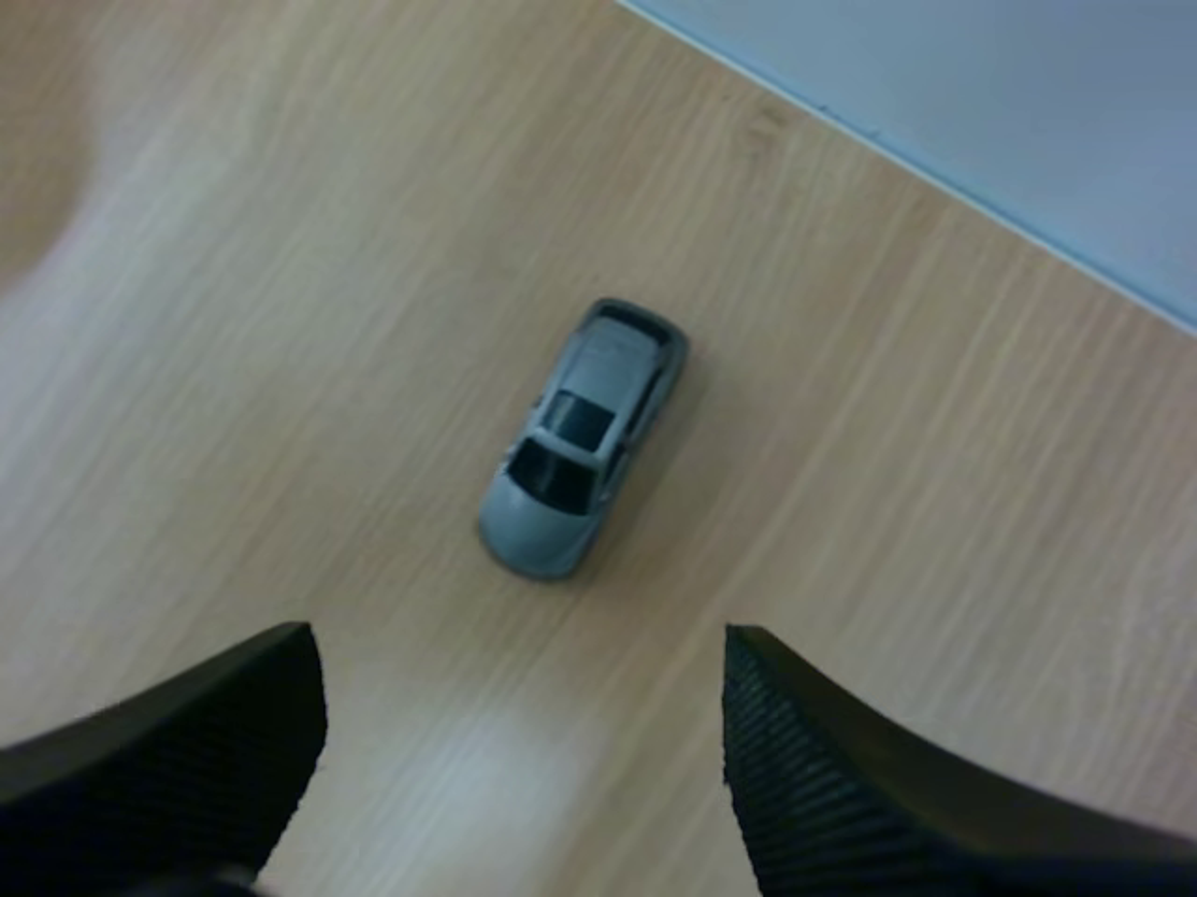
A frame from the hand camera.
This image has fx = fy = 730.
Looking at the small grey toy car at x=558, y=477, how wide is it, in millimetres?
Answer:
24 mm.
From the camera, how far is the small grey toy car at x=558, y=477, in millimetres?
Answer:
157 mm.
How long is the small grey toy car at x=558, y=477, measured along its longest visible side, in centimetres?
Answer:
6.5 cm.
